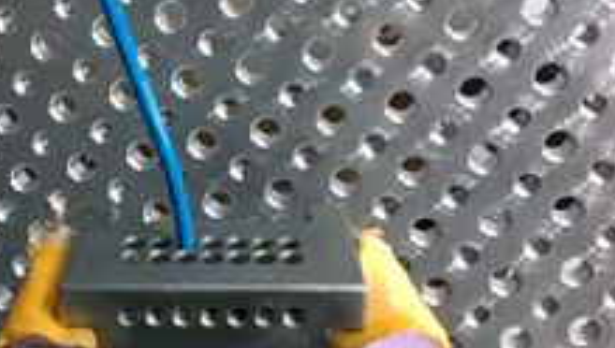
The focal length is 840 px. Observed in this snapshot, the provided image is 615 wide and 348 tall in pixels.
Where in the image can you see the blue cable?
(119, 29)

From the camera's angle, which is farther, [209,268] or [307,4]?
[307,4]

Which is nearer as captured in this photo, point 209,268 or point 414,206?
point 209,268

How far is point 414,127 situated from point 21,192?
4.91 inches

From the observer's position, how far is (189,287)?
0.357ft

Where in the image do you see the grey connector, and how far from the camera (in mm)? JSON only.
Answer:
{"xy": [212, 282], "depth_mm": 110}

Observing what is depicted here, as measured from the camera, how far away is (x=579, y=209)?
25.9 centimetres

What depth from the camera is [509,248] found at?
0.864ft

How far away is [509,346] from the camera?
0.276 meters

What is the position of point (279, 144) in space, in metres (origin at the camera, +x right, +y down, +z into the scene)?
(-0.008, -0.009, 0.255)

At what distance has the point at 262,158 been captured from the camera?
0.257 meters

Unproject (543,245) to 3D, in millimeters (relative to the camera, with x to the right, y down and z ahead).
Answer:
(69, 21, 263)

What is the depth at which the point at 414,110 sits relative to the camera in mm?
252

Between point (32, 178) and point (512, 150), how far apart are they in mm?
148

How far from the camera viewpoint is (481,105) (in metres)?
0.249

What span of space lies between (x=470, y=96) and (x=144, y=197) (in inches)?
4.04

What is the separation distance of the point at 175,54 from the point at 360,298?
0.151m

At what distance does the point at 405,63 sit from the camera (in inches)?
9.66
